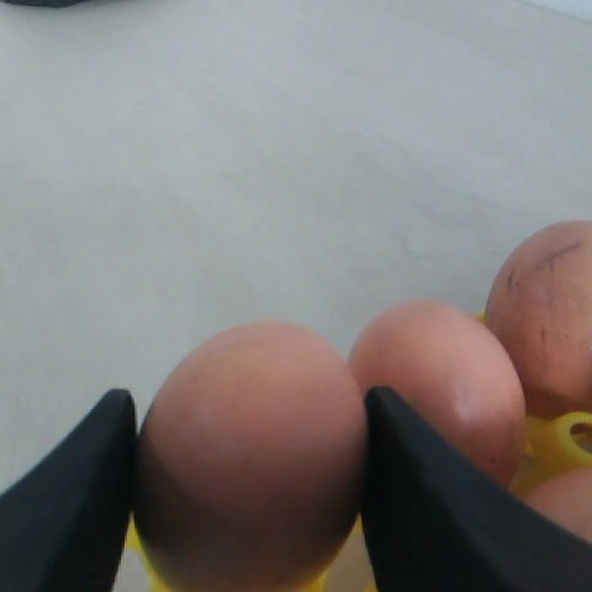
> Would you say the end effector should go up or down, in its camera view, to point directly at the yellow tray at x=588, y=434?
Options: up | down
down
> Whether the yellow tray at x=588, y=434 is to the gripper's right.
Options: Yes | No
Yes
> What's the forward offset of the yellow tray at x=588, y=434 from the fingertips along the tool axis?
1.9 cm
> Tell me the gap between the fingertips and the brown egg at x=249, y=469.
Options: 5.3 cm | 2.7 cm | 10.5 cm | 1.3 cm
2.7 cm
